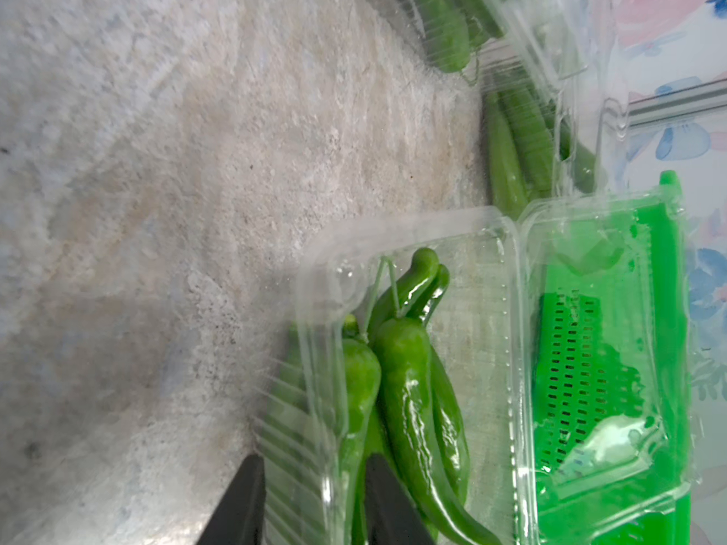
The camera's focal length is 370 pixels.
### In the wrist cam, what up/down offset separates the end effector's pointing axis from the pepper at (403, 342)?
In the tool frame, the pepper at (403, 342)'s up/down displacement from the approach line is 0.002 m up.

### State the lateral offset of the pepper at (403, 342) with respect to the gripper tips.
The left/right displacement of the pepper at (403, 342) relative to the tool tip is 0.031 m right.

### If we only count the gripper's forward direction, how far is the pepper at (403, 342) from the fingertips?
To be level with the pepper at (403, 342), the gripper must still advance 0.044 m.

